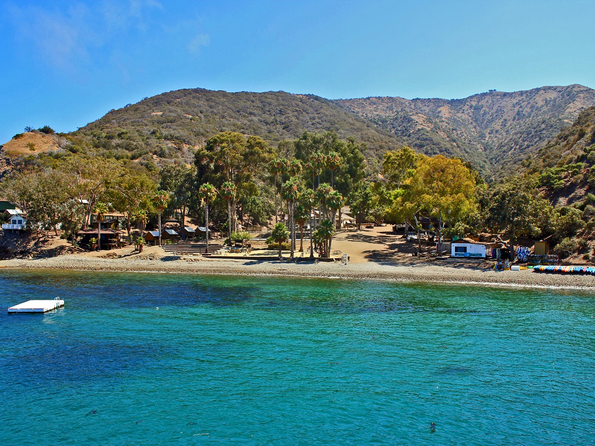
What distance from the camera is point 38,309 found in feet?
93.0

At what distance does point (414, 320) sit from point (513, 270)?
19.9 meters

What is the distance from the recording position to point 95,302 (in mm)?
31071

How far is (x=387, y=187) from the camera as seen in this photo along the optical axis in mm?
70616

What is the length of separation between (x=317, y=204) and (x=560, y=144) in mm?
52387

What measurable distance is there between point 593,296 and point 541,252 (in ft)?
42.1

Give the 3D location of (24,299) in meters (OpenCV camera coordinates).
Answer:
(-20.67, 5.77, 32.14)

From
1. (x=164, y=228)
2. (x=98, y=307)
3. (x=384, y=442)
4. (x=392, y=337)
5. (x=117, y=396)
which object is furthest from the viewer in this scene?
(x=164, y=228)

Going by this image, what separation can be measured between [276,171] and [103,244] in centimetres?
2570

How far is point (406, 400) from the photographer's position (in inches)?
599

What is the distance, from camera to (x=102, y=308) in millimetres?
29376

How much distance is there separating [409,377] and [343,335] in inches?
238

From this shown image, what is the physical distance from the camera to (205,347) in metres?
20.9

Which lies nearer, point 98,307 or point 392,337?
point 392,337

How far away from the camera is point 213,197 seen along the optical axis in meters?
54.8

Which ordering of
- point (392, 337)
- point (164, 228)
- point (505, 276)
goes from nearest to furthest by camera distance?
point (392, 337) < point (505, 276) < point (164, 228)

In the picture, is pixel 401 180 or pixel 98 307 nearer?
pixel 98 307

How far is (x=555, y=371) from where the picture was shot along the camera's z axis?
57.8 ft

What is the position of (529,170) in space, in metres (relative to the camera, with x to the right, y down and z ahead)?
(39.37, -8.85, 69.12)

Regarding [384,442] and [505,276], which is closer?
[384,442]

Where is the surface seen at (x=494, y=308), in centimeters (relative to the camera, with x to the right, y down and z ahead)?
(1358, 589, 2815)

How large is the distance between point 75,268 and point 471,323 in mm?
43585

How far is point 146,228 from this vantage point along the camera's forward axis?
6488 cm
